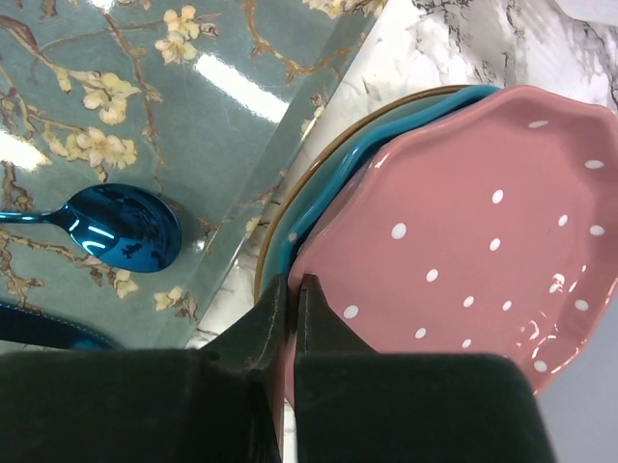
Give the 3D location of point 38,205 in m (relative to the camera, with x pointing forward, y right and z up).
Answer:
(0.164, -0.120, 0.012)

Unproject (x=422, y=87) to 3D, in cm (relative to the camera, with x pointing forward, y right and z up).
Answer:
(20.4, 6.0, 7.9)

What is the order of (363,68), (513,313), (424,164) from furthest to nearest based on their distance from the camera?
(513,313) > (363,68) > (424,164)

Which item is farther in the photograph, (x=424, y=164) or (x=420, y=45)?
(x=420, y=45)

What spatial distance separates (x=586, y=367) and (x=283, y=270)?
0.304 meters

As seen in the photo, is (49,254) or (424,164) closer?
(424,164)

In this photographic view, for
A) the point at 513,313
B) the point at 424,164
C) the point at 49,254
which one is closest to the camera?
the point at 424,164

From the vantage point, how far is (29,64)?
0.147 metres

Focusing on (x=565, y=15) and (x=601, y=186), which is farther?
(x=565, y=15)

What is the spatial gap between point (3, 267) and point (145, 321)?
0.217 feet

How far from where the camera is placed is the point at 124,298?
18.8 cm

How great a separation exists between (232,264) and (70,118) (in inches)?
3.67

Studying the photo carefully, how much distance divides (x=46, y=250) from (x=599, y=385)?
38.9 cm

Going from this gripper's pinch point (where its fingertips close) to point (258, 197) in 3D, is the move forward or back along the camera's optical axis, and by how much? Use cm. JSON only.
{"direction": "forward", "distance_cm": 3.3}

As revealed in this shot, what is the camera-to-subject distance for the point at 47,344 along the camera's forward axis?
18.0cm

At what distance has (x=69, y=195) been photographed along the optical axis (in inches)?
6.53

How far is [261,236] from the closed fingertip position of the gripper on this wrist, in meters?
0.062

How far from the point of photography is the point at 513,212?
18.1 cm

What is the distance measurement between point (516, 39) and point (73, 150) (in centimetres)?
23.5

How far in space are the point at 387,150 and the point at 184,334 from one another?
13.4 cm

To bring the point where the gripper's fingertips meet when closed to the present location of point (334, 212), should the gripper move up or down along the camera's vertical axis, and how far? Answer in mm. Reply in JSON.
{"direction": "up", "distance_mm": 27}

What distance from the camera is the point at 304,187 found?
0.501ft

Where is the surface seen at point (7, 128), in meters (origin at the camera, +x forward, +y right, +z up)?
(0.152, -0.123, 0.042)

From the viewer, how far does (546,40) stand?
8.53 inches

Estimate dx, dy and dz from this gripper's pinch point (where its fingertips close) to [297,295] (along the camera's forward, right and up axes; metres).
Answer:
(-0.026, 0.002, 0.000)

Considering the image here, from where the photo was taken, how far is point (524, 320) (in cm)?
21.9

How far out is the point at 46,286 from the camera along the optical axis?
17.5 centimetres
